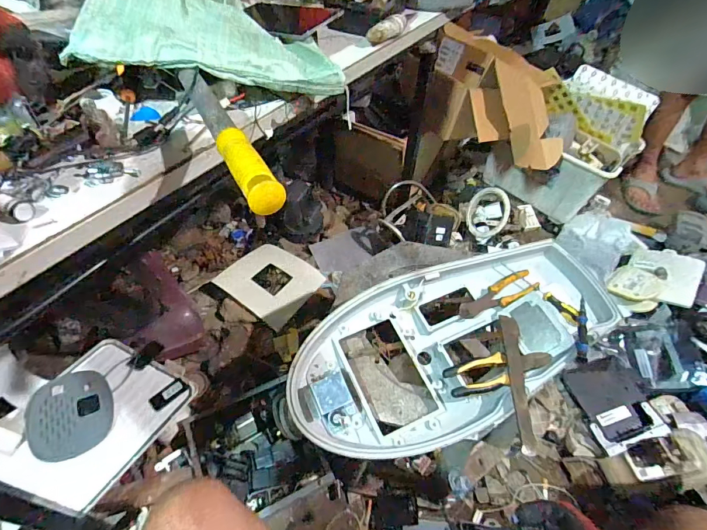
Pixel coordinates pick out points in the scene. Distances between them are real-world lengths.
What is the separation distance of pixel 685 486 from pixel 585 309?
529mm

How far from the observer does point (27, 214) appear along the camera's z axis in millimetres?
377

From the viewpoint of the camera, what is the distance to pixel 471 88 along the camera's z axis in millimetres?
1091

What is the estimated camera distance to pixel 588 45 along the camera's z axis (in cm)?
210.1

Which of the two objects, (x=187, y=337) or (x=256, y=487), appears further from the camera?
(x=187, y=337)

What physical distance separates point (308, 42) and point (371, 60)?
0.138 meters

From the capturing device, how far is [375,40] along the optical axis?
0.674 meters

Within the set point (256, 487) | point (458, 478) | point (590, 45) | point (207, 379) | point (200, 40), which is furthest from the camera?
point (590, 45)

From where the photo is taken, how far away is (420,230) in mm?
1119

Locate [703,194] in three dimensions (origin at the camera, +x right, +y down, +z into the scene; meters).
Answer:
(1.302, -0.262, 1.453)

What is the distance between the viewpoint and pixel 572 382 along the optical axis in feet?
3.400

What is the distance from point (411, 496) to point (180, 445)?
1.724 feet

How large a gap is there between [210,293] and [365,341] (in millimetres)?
623

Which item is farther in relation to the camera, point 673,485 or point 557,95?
point 557,95

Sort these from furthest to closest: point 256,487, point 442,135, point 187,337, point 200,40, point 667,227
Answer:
point 667,227 > point 442,135 > point 187,337 > point 256,487 > point 200,40

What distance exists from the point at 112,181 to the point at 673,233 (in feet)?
5.033

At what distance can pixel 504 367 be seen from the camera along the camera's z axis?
0.645 m

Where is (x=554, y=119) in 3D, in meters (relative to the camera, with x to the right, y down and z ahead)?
(0.648, -0.470, 1.257)

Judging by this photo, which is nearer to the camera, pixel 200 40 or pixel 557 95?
pixel 200 40

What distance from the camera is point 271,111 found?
0.538 m

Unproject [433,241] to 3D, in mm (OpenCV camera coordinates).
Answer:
(230, -67, 1126)

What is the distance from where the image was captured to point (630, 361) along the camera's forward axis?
105.9cm

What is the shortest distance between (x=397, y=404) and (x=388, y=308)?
167 millimetres
